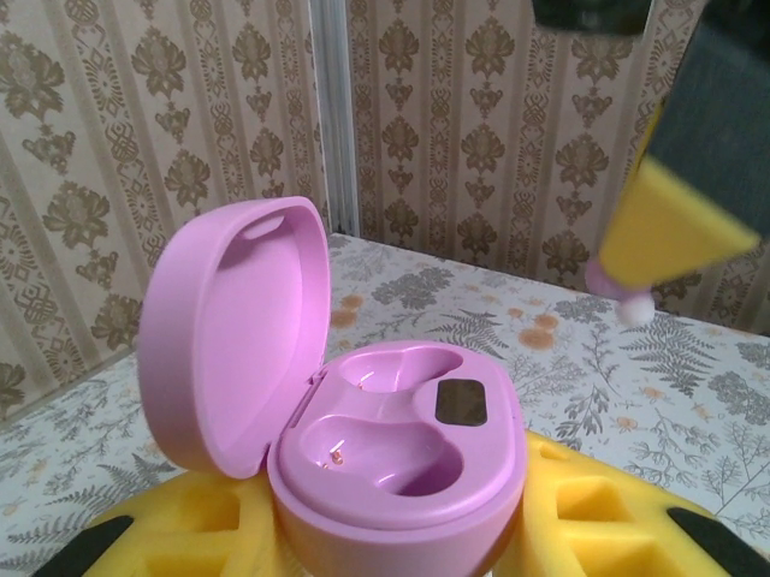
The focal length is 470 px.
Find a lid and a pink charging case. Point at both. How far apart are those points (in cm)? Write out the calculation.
Lid: at (234, 325), depth ≈ 8.0 cm
Pink charging case: at (391, 447), depth ≈ 7.5 cm
Offset in the image plane ≈ 3.3 cm
Depth offset = 8.0 - 7.5 = 0.5 cm
Straight-line distance = √(offset in the image plane² + depth offset²) = √(3.3² + 0.5²) = 3.3 cm
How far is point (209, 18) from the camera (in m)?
0.570
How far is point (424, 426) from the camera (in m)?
0.075
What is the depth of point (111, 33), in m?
0.481
